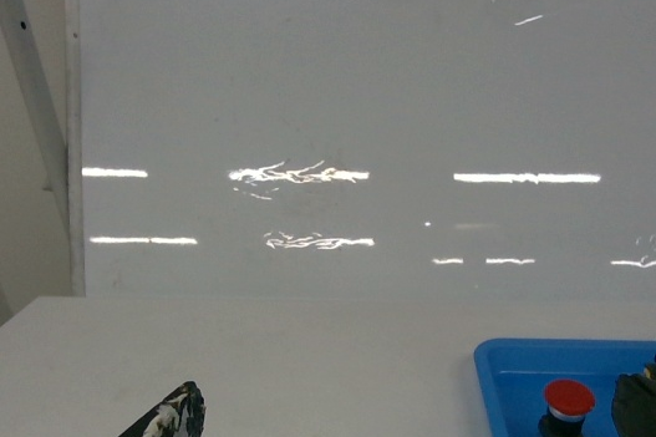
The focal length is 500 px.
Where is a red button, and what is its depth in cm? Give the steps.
Position in the image: (566, 396)
Edge pixels: (545, 397), (594, 397)
Size in pixels = 594 - 545 = 49 px
Actual size ≈ 3.8 cm
Distance from the camera = focal length × actual size / size in pixels = 500 × 3.8 / 49 = 38.8 cm
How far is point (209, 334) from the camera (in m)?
0.62
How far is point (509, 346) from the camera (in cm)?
53.0
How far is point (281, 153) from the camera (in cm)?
67.8
